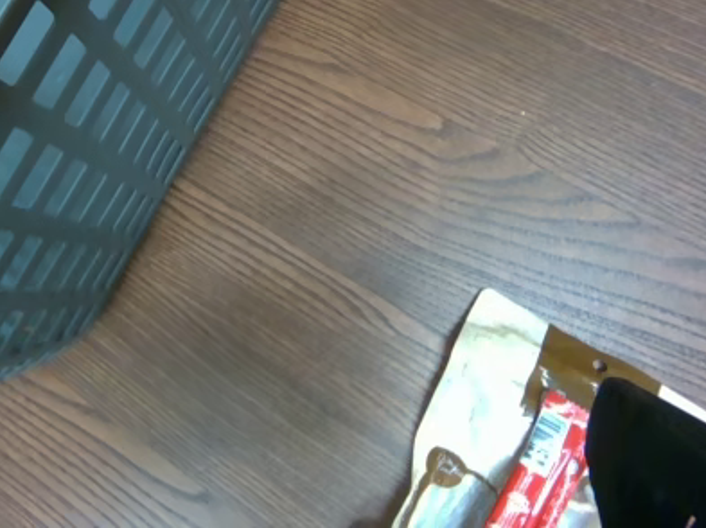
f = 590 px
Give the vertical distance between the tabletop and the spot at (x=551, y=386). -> 18 millimetres.
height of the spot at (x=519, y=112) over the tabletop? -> 0 millimetres.
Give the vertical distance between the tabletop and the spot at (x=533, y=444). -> 36 millimetres.
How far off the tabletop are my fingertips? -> 286 millimetres.
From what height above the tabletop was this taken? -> 384 millimetres.
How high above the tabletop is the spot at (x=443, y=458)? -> 16 millimetres.
